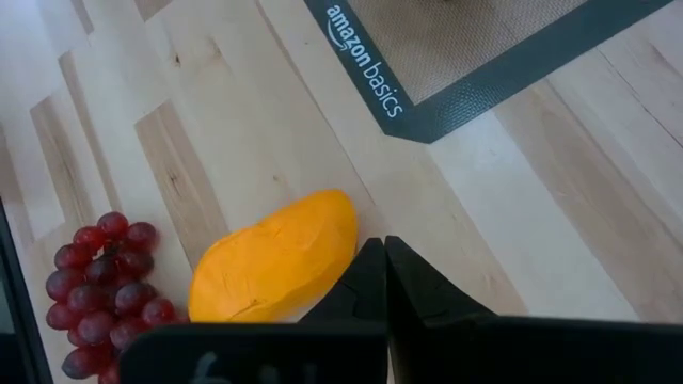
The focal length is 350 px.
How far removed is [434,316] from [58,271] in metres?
0.238

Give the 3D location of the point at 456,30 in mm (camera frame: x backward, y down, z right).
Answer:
(-214, -104, 67)

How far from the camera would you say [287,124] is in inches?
9.18

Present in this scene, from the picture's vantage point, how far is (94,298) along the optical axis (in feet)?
0.657

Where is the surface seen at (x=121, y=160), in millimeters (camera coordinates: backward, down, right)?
(-264, -28, -174)

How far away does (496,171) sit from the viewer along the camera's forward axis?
19.7 cm

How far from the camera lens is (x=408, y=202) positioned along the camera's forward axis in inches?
8.15

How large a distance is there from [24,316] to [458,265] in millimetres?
327

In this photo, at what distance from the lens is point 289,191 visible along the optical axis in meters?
0.226

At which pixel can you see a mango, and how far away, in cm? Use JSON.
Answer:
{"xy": [274, 261], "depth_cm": 17.5}

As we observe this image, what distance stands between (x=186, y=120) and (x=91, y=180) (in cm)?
9.4

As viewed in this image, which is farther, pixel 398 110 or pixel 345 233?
pixel 398 110

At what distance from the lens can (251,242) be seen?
0.182 meters

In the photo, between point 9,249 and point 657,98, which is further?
point 9,249

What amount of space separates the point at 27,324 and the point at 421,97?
1.108 ft

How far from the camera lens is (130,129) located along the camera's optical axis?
26.5 centimetres

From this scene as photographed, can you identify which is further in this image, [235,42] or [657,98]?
[235,42]

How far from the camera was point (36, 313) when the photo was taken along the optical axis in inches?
10.41
